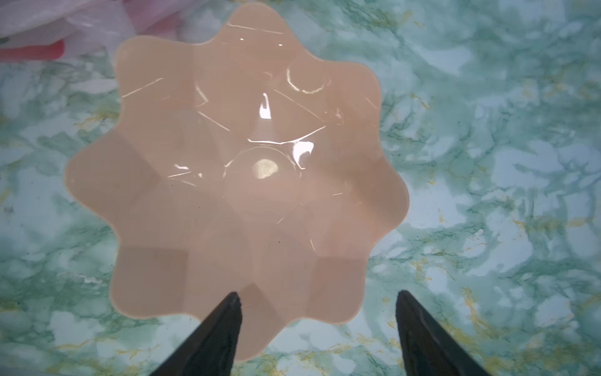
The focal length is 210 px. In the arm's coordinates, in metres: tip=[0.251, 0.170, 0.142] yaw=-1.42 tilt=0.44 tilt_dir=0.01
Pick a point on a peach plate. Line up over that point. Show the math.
Peach plate: at (245, 187)
Spot straight below the gripper: (305, 232)
Error right in the image ≈ -0.062 m
Error up in the image ≈ 0.044 m
Image right, in the arm's axes = (cos(yaw), sin(yaw)) = (cos(-1.42), sin(-1.42)) = (0.150, -0.989)
Image up, in the arm's axes = (-sin(yaw), cos(yaw)) = (0.989, 0.150)
Move = error right · image right + error up · image up = -0.062 · (0.150, -0.989) + 0.044 · (0.989, 0.150) = (0.034, 0.068) m
New position = tip + move = (0.251, 0.170) + (0.034, 0.068) = (0.285, 0.238) m
Distance to move = √(0.034² + 0.068²) = 0.076 m
Lined up before the move (within 0.02 m)? 0.076 ≥ 0.02, so no
